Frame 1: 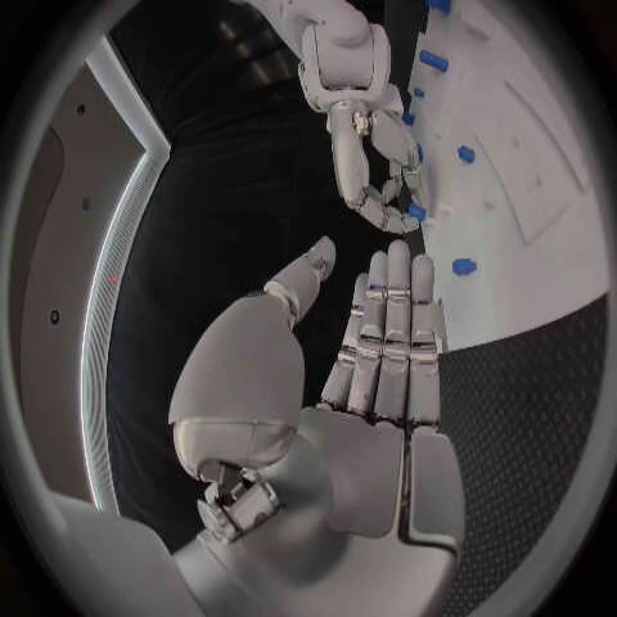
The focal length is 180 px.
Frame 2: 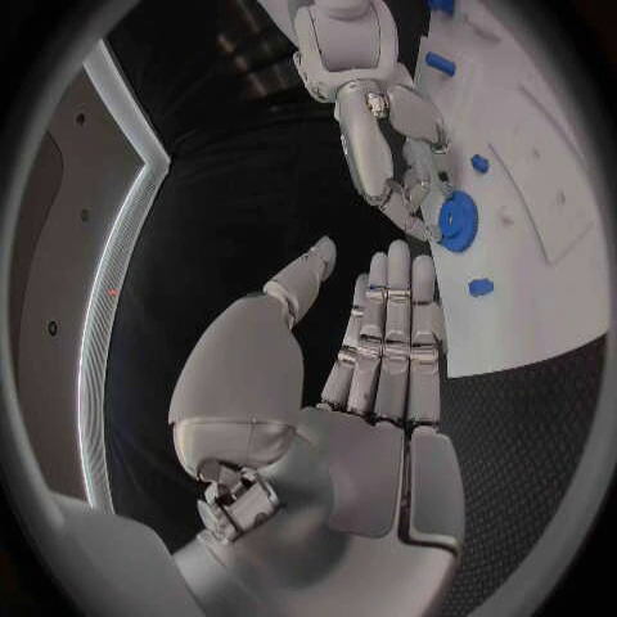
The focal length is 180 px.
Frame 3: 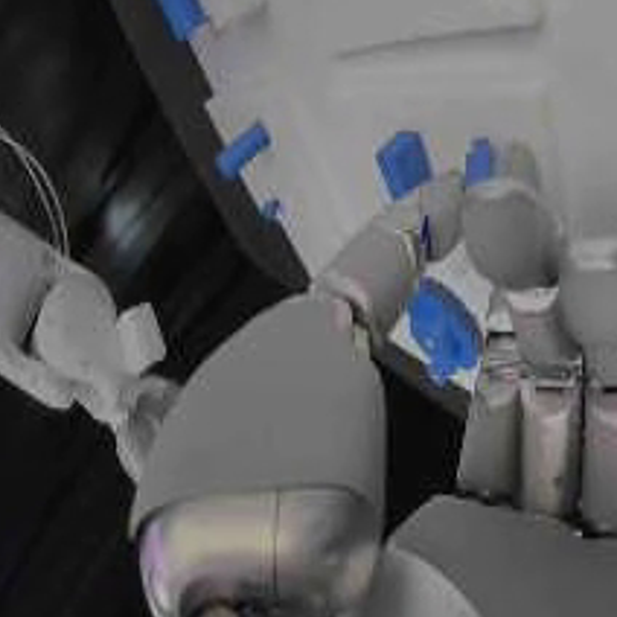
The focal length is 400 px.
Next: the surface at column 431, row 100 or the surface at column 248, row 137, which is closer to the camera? the surface at column 431, row 100
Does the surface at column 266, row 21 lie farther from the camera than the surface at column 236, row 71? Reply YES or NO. NO
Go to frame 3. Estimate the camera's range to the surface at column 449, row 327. 22.5 centimeters
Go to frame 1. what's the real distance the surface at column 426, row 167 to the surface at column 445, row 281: 17.5 centimeters
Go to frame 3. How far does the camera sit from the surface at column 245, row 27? 23.6 centimeters
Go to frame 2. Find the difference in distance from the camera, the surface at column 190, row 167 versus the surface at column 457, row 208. 84.9 centimeters
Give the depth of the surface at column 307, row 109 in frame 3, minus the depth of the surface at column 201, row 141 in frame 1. -77.8 centimeters
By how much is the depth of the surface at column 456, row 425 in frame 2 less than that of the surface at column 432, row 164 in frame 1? 4.7 centimeters
